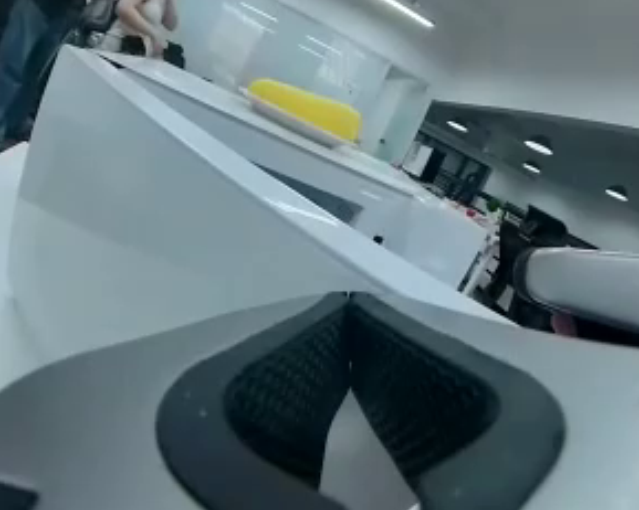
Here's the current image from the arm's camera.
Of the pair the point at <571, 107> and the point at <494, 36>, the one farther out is the point at <494, 36>.
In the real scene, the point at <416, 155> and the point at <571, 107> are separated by 1.90 m, point to point.
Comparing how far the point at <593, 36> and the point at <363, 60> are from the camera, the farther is the point at <363, 60>.
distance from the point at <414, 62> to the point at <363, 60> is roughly 0.91 m
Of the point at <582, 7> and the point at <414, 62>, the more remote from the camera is the point at <414, 62>.
